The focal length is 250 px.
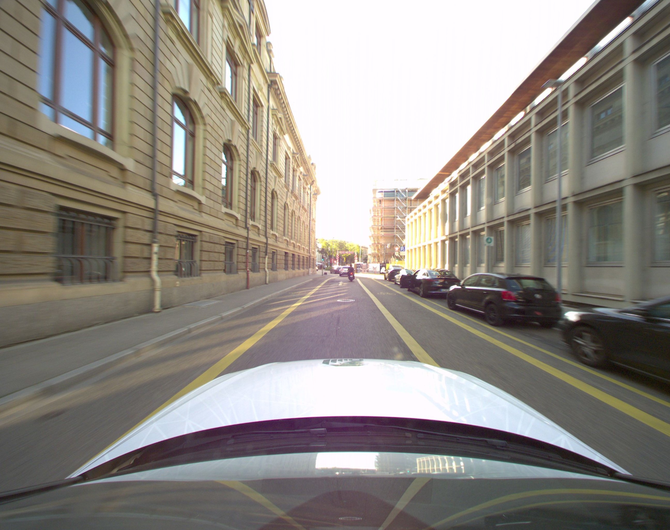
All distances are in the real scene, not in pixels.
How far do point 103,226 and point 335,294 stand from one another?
31.2ft

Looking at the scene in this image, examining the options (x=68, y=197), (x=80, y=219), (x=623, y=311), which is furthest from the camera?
(x=80, y=219)

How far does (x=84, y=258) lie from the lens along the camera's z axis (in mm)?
5706

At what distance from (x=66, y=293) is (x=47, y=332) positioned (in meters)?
0.78

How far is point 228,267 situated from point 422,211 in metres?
23.2

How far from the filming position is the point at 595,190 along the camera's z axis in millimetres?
8638

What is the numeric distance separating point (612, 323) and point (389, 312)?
512 cm

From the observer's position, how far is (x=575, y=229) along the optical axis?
9.53 m

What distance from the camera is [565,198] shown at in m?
9.84

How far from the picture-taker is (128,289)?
653cm

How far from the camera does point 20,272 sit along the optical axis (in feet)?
14.4

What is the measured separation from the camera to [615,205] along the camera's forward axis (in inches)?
341

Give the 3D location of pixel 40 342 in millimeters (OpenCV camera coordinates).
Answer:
(-5429, 1422, 4557)

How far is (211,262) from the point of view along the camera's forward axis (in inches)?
428

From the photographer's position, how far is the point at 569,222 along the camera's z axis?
964 cm

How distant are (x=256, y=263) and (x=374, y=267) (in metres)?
33.7

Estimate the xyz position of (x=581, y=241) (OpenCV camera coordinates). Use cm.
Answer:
(915, -82, 947)

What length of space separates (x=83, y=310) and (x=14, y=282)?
1.25m

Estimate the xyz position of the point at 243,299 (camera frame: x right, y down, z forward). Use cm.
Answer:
(-415, 153, 1088)

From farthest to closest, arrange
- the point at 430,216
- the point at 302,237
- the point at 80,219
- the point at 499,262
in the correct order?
the point at 302,237
the point at 430,216
the point at 499,262
the point at 80,219

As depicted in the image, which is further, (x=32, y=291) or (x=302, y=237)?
(x=302, y=237)

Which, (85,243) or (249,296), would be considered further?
(249,296)

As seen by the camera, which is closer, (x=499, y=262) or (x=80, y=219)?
(x=80, y=219)
